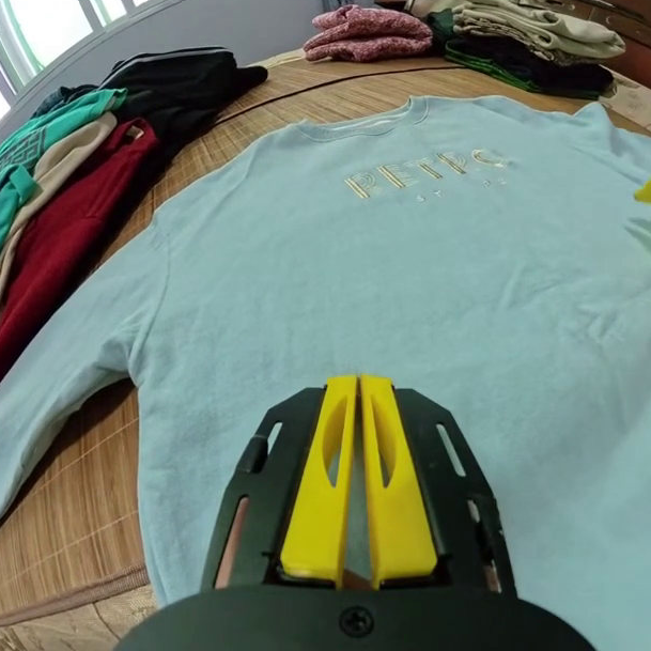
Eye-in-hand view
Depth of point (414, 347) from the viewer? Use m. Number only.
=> 0.211
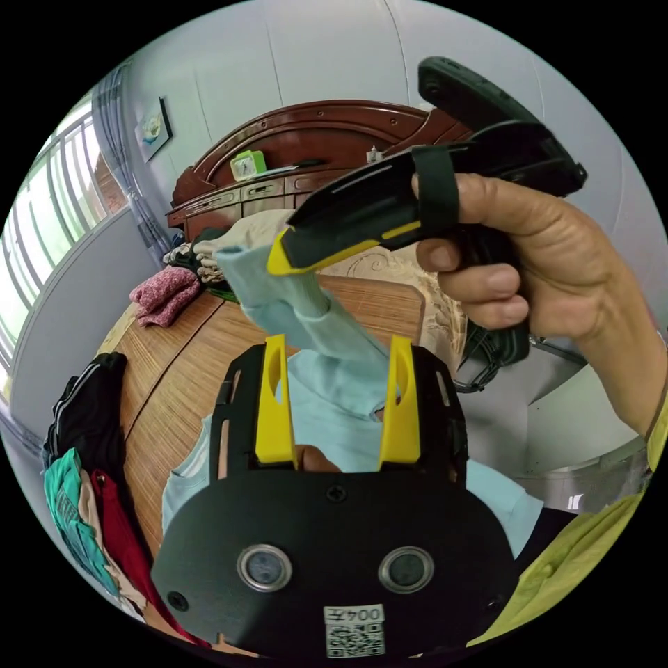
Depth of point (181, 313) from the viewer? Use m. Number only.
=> 0.821
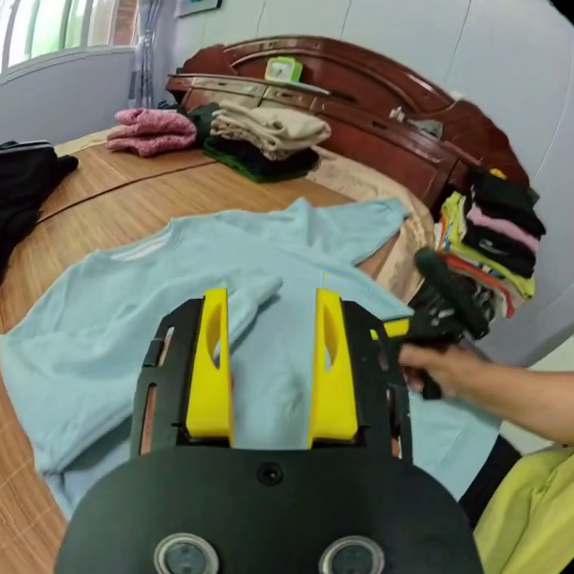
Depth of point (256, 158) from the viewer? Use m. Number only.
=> 0.847
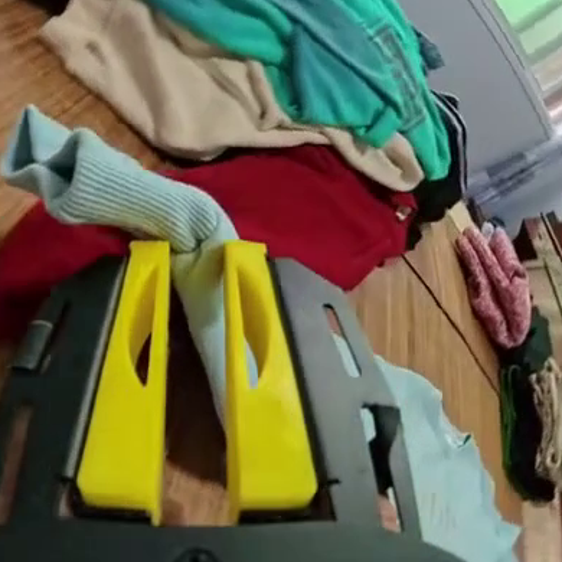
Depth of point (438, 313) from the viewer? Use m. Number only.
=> 1.148
